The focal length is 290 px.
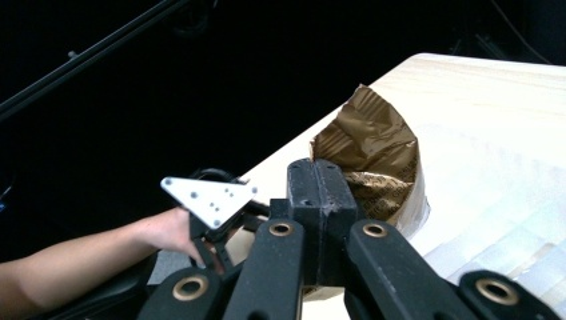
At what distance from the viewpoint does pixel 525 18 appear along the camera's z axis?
119.7 cm

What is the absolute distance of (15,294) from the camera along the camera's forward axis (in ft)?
1.391

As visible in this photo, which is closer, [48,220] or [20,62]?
[20,62]

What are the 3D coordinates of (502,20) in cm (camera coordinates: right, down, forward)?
(98.1, -62.1, 128.5)

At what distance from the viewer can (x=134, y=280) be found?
447 mm

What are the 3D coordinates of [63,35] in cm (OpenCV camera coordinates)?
(-67.9, -38.6, 89.2)

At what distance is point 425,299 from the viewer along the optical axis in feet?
0.168

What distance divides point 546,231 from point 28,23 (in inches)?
49.42

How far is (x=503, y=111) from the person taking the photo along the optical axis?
0.408 m

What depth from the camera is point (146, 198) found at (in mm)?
1230

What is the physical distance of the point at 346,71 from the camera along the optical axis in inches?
48.21

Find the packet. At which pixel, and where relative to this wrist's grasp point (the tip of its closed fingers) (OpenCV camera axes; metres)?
[374, 142], offset (0.030, -0.014, 0.011)

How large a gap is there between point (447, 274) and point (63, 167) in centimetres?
127.8

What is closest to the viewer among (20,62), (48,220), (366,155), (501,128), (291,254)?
(291,254)

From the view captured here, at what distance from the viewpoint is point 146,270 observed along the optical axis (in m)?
0.450

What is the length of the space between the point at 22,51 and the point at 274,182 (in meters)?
0.931

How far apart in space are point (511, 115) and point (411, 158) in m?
0.387

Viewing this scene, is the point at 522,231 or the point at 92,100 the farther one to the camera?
the point at 92,100
